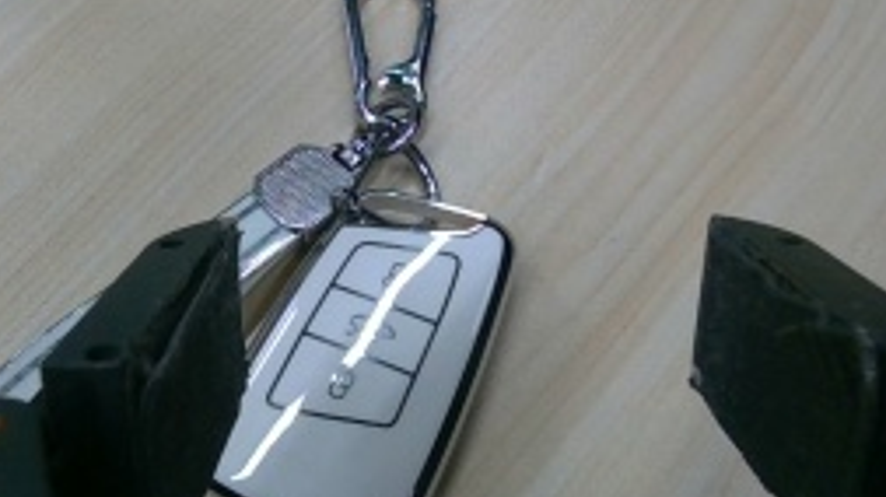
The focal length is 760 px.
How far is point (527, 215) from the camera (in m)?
0.164
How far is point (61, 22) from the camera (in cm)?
18.2
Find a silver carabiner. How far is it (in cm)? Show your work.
Pixel: (390, 99)
Endpoints: (353, 60), (429, 53)
Size in the image = √((429 - 353)² + (60 - 53)²) = 76 px
True size ≈ 1.8 cm
Distance = focal length × true size / size in the image = 760 × 1.8 / 76 = 18.0 cm
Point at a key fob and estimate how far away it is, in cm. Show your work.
Pixel: (369, 358)
Endpoints: (270, 329), (465, 405)
Size in the image = √((465 - 270)² + (405 - 329)²) = 209 px
True size ≈ 3.9 cm
Distance = focal length × true size / size in the image = 760 × 3.9 / 209 = 14.2 cm
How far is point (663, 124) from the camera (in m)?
0.172
